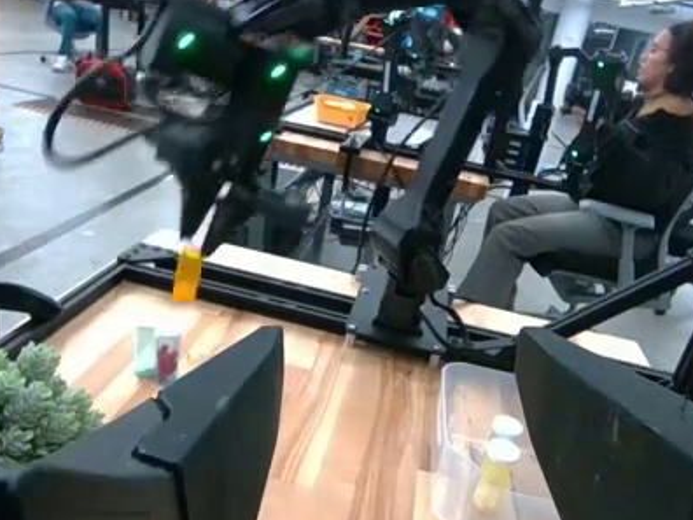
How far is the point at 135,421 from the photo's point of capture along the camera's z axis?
0.222 ft

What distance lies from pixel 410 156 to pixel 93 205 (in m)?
2.06

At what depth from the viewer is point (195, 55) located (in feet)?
1.51

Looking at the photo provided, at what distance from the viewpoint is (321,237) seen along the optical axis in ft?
8.77

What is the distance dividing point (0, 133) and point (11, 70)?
1962mm

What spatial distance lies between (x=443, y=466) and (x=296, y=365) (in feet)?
0.69

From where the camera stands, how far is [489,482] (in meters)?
0.46

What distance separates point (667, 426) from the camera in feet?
0.22

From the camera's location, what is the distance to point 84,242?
2.66 meters

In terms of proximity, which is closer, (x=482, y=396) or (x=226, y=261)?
(x=482, y=396)

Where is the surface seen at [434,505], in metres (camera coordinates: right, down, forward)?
(0.075, 0.207, 0.477)

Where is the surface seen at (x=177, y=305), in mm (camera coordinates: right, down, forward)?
(-209, 56, 706)

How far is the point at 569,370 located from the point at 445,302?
692 millimetres

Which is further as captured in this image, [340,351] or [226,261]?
[226,261]

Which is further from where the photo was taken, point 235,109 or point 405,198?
point 405,198

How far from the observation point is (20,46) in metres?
5.48

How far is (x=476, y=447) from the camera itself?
552mm
